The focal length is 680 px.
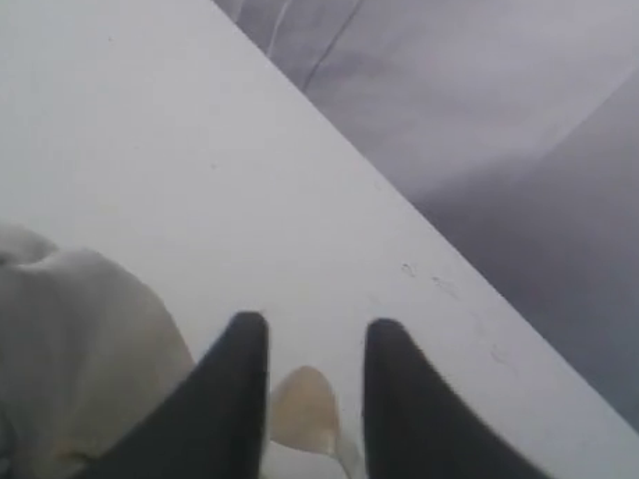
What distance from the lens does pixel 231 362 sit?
98 millimetres

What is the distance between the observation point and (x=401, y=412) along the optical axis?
0.098 m

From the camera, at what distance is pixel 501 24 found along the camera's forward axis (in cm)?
42.0

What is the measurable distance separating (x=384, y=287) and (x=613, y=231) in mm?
163

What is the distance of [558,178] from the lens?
1.466ft

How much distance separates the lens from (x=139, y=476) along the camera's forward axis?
7.2 centimetres

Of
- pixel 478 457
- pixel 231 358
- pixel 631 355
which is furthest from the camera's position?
pixel 631 355

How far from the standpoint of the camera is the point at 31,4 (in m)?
0.385

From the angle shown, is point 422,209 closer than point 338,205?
No

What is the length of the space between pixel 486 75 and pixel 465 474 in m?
0.402

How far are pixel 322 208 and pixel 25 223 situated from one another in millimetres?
161

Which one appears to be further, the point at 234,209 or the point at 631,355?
the point at 631,355

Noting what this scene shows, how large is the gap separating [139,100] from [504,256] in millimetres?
279

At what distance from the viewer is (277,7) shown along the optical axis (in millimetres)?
516

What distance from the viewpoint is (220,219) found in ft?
1.207

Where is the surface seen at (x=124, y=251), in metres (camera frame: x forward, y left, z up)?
(0.335, 0.095, -0.006)

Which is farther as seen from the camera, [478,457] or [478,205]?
[478,205]

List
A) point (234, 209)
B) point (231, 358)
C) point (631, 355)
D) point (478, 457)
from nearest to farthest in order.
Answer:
point (478, 457) < point (231, 358) < point (234, 209) < point (631, 355)

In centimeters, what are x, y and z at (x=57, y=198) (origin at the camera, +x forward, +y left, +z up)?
(33.5, 12.7, 2.0)

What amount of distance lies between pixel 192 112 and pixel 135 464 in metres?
0.342

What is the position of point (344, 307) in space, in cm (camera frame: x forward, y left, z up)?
(37.4, -1.4, -3.6)

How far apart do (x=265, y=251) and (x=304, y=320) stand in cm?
4.3

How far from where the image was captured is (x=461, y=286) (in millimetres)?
420
